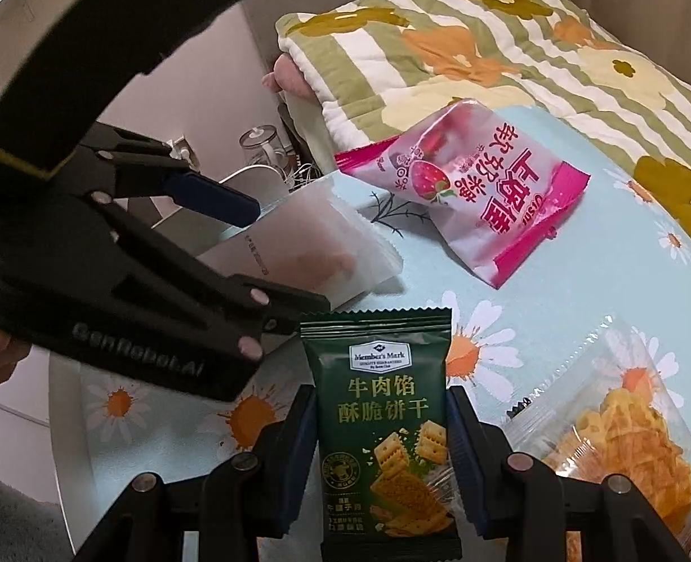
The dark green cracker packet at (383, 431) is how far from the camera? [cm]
10.7 centimetres

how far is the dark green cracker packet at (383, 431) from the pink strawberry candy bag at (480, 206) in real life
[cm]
11.6 centimetres

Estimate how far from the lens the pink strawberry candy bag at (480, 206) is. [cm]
16.0 centimetres

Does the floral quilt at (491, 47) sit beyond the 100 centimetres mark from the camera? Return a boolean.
false

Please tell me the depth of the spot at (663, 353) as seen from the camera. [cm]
11.7 centimetres

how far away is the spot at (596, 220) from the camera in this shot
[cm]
16.8 centimetres

